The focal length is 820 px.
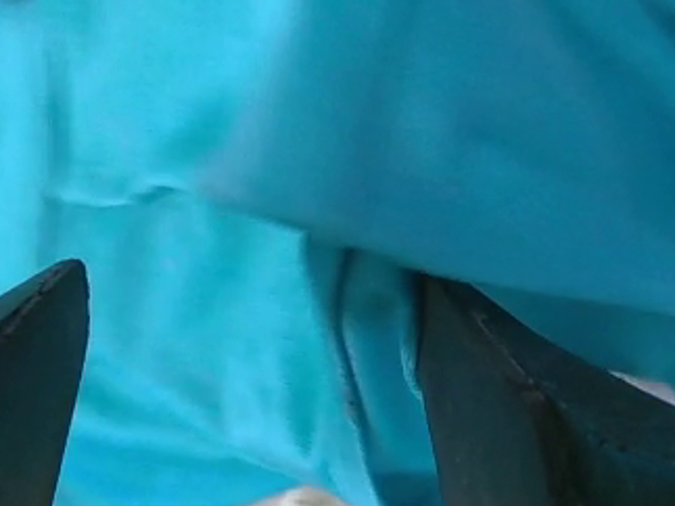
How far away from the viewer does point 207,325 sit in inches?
8.71

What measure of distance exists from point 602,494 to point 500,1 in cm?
9.9

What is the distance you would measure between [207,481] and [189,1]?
15.1cm

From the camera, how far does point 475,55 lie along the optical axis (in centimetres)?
13.8

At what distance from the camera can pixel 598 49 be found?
0.151m

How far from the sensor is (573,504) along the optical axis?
0.074 metres

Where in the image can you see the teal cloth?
[387,99]

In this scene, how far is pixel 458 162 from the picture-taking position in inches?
5.23

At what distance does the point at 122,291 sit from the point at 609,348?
0.425 feet

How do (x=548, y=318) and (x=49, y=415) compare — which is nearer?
(x=49, y=415)

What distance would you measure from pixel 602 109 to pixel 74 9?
0.133 metres

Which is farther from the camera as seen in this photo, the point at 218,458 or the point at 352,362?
the point at 218,458

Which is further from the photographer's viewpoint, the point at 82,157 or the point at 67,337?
the point at 82,157

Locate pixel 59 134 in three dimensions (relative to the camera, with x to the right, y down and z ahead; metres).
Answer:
(-0.076, -0.032, 0.218)

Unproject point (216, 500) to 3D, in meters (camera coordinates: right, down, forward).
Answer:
(-0.039, 0.079, 0.268)

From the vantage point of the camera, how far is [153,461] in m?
0.261

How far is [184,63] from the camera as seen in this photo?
18.8cm

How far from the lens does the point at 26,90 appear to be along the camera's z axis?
220 mm
